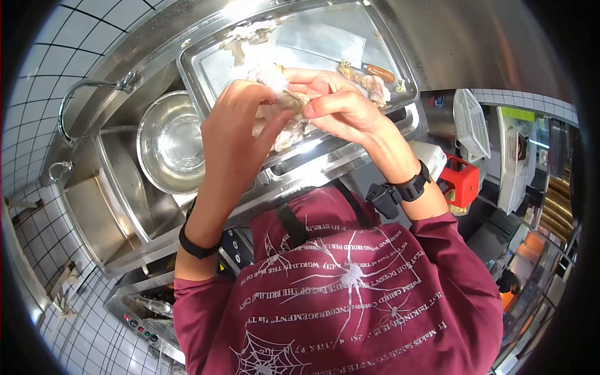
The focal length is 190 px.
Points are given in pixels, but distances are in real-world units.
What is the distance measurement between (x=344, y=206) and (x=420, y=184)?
0.190m

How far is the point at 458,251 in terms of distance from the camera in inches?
7.45

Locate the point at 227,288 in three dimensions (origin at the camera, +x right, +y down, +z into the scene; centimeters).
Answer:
(-10.8, 17.8, 27.6)

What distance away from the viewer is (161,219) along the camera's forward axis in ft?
2.010

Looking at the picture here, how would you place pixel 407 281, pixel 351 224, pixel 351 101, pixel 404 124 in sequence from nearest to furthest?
pixel 351 101 → pixel 407 281 → pixel 351 224 → pixel 404 124

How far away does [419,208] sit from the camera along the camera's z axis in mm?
259

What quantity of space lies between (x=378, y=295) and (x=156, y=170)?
835 millimetres

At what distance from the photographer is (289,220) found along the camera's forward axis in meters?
0.390

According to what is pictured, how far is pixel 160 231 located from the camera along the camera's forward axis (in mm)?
554

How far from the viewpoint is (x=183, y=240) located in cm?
24.4

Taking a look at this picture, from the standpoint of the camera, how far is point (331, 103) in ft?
0.603

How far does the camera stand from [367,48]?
0.408 metres

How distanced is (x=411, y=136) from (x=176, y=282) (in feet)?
2.282

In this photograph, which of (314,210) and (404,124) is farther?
(404,124)

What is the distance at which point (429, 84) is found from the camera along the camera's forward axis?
41.6 cm

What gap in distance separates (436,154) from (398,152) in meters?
1.094

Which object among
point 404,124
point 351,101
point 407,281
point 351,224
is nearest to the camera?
point 351,101

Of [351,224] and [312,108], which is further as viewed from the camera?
[351,224]

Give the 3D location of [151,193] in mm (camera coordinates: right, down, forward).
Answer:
(-686, 53, 765)

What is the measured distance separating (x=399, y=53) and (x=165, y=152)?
91.9cm

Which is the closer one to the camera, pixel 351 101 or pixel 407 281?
pixel 351 101

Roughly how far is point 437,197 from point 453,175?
49.39 inches

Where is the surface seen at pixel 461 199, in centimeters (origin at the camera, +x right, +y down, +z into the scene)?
(132.0, 12.5, 105.3)
